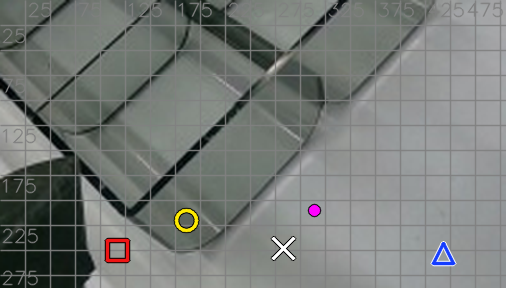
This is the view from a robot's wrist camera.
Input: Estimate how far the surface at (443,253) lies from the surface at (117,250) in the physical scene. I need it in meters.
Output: 0.095
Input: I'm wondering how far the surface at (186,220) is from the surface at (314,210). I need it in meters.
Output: 0.037
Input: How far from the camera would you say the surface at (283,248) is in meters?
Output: 0.157
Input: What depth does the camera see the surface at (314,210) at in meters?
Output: 0.161
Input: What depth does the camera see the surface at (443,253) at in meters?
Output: 0.147
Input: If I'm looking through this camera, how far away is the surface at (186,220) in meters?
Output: 0.161
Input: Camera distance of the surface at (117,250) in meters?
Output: 0.169
